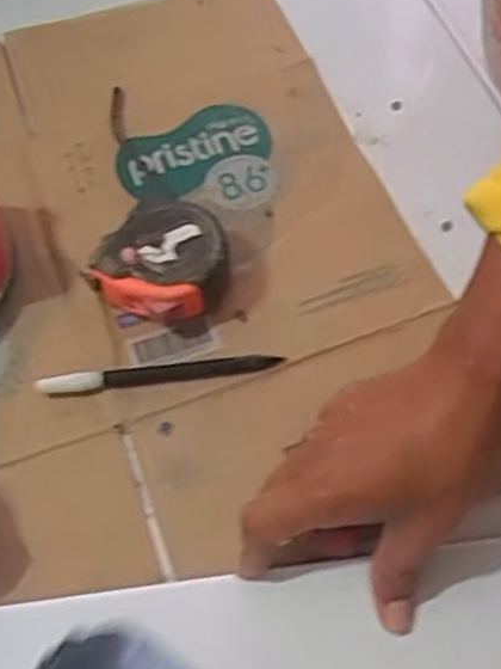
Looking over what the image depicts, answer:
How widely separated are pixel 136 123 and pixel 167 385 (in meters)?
0.215

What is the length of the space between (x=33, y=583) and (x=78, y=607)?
0.031 meters

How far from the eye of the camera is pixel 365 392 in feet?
1.483

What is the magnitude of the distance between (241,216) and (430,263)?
132mm

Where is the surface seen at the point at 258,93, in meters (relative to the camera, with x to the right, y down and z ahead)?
(0.006, -0.186, 0.634)

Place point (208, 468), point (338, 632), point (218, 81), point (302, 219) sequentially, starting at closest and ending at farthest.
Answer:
point (338, 632), point (208, 468), point (302, 219), point (218, 81)

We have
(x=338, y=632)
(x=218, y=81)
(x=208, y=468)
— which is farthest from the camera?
(x=218, y=81)

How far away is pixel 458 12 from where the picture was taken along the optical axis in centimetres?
72.0

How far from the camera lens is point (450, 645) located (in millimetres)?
460

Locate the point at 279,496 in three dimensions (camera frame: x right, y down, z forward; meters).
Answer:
(0.014, 0.080, 0.433)

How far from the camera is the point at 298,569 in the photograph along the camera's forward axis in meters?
0.470

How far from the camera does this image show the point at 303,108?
0.629 metres

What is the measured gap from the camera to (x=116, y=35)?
26.38 inches

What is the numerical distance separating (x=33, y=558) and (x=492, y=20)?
0.462 metres

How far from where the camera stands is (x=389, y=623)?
1.494 ft

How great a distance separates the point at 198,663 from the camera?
1.464ft

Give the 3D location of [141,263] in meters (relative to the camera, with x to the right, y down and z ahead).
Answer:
(-0.068, -0.044, 0.515)

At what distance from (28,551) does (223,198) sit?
26.4 centimetres

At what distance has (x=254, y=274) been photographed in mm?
560

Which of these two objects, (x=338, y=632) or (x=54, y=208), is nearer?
(x=338, y=632)

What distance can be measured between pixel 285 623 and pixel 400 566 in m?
0.069

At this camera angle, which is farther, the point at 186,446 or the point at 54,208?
the point at 54,208

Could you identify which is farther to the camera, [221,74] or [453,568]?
[221,74]
